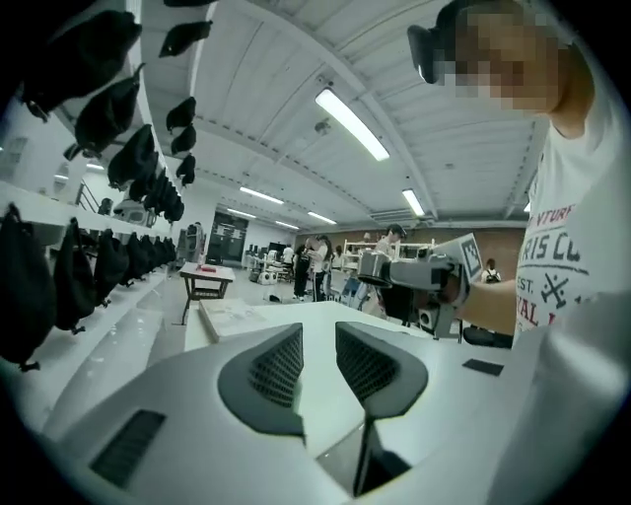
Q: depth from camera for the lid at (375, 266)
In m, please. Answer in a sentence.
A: It's 0.16 meters away.
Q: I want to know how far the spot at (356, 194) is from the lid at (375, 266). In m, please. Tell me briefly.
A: Close to 4.00 meters.
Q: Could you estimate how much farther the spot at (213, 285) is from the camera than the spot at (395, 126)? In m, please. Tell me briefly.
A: About 1.23 meters further away.
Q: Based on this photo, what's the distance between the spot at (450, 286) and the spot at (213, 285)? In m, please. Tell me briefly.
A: About 3.40 meters.
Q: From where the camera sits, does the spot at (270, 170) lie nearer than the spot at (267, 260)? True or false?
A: True
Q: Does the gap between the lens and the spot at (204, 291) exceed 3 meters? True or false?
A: False
